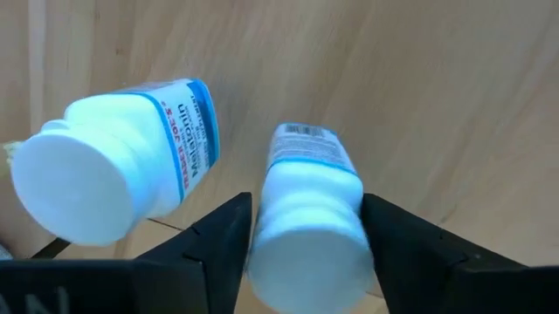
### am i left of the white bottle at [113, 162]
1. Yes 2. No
2

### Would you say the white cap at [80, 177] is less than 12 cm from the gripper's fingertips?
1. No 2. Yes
2

